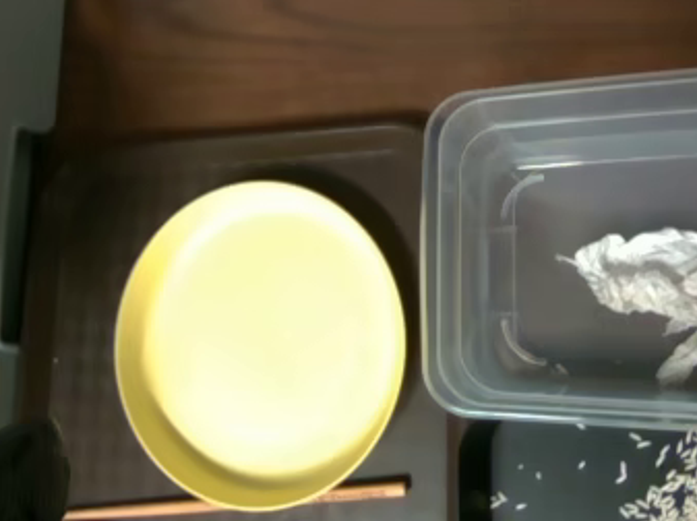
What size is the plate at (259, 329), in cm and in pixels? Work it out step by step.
Physical span ≈ 18.6 cm
Edge pixels: (260, 182), (260, 509)
Span in the image = 509 - 182 = 327 px
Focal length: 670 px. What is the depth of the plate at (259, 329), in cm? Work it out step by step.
Depth = focal length * physical span / span in the image = 670 * 18.6 / 327 = 38.1 cm
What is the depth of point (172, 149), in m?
0.441
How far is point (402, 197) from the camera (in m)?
0.389
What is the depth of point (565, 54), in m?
0.373
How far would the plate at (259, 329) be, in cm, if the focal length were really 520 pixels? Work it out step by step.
Depth = focal length * physical span / span in the image = 520 * 18.6 / 327 = 29.6 cm
